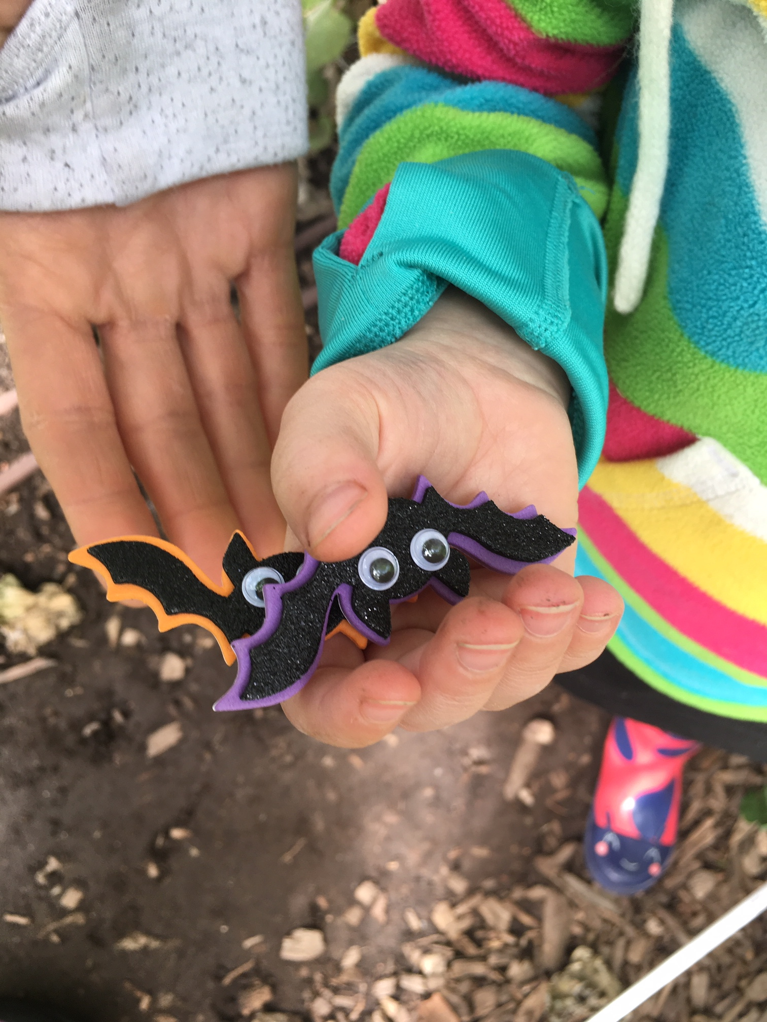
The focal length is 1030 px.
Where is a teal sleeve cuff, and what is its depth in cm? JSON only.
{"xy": [487, 260], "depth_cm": 24.3}
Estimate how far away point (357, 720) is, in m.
0.214
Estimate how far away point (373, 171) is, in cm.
28.7
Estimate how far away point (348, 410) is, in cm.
20.7
